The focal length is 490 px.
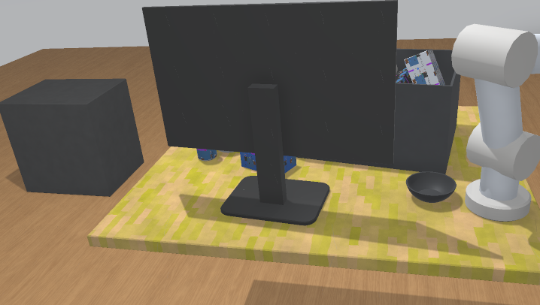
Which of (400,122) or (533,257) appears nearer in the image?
(533,257)

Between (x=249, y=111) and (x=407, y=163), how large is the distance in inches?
16.52

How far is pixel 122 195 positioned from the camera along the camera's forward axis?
285.3 cm

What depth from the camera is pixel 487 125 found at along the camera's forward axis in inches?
36.05

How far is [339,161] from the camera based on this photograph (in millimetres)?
1263

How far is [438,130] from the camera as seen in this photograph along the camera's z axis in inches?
44.22

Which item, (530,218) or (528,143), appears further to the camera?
(530,218)

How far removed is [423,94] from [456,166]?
0.22m

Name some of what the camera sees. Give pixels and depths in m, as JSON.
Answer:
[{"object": "bowl", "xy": [431, 186], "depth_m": 1.107}, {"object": "box", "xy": [424, 69], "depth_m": 1.196}, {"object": "monitor", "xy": [278, 91], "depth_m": 0.996}]

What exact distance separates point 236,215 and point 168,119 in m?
0.27

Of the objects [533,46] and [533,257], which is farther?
[533,257]

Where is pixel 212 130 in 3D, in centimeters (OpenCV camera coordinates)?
(-12.8, -4.9, 109.3)

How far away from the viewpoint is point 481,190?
1.01 meters

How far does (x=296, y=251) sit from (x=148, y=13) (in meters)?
0.57

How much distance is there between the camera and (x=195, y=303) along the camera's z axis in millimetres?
2004

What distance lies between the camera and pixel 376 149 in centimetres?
98.1

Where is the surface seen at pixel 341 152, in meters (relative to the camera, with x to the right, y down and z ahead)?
(0.147, -0.001, 1.009)

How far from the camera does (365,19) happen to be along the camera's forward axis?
0.88 metres
